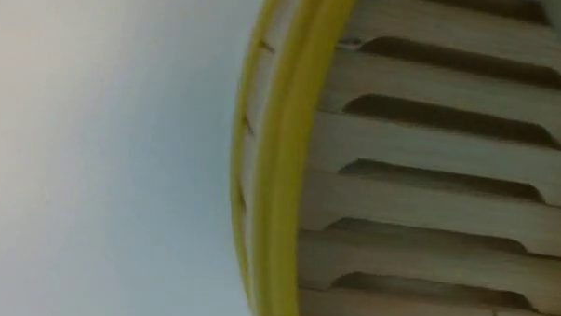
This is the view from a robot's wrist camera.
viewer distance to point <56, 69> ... 7.9 inches
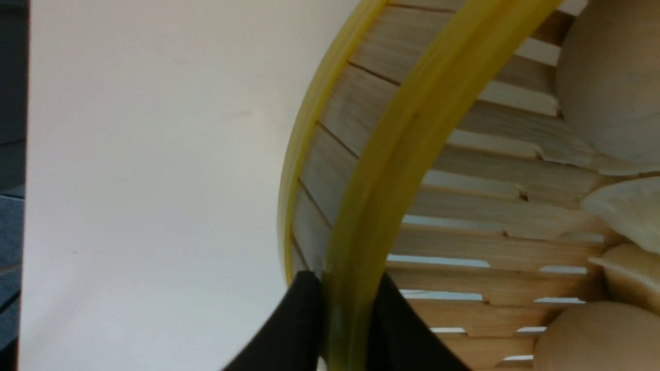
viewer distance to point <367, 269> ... 3.6 inches
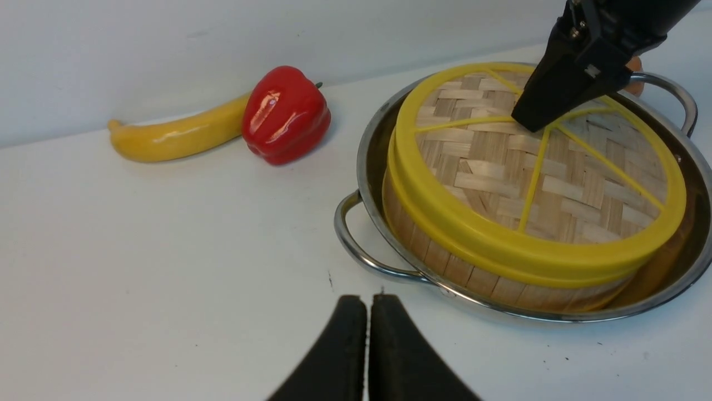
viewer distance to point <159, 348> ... 15.1 inches
